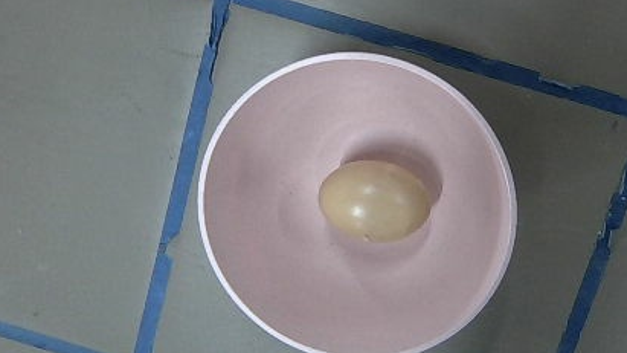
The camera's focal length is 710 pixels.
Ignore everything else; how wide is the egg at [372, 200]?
Around 5.7 cm

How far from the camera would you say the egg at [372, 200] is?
Around 34.8 cm

